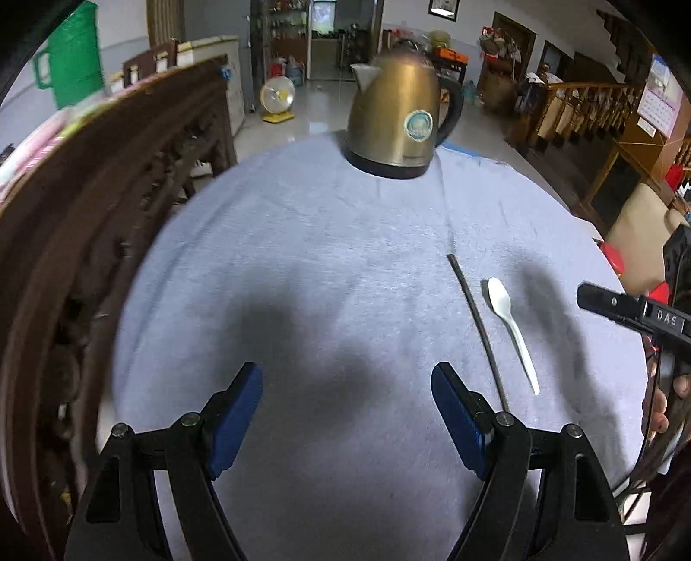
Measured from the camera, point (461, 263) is 305 mm away.
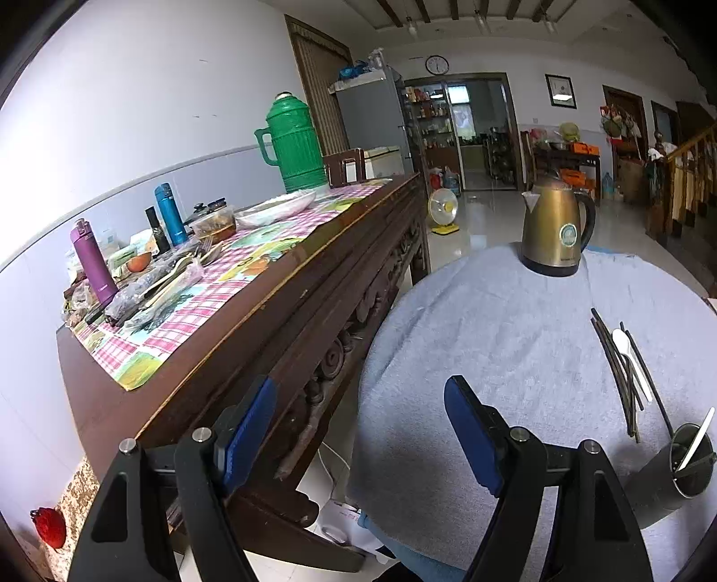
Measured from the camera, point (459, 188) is 3741 mm away.
